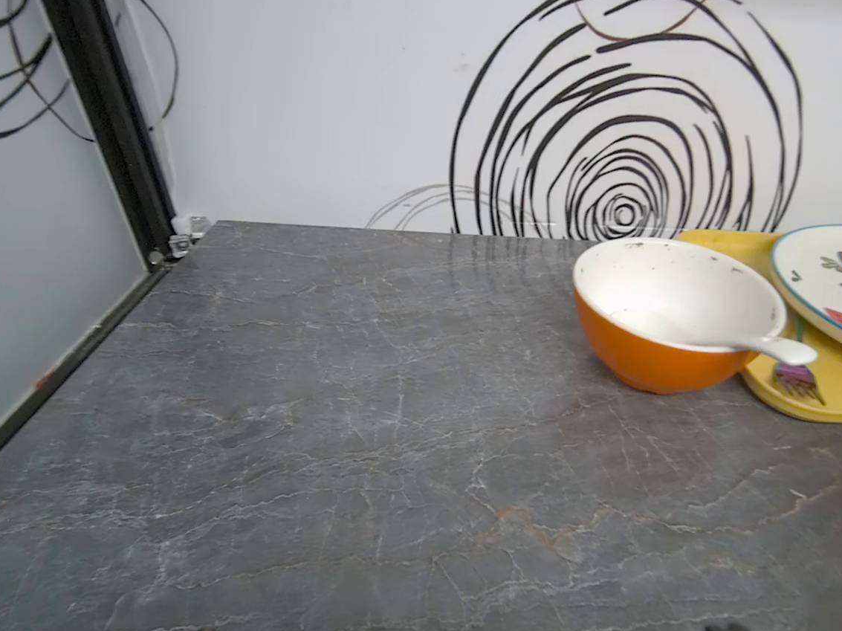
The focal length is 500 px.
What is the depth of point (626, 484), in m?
0.255
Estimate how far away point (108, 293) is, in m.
0.415
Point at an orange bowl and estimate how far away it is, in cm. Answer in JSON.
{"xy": [661, 293], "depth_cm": 33.7}
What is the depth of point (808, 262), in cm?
41.1
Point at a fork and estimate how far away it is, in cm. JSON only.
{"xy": [794, 380], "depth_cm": 30.6}
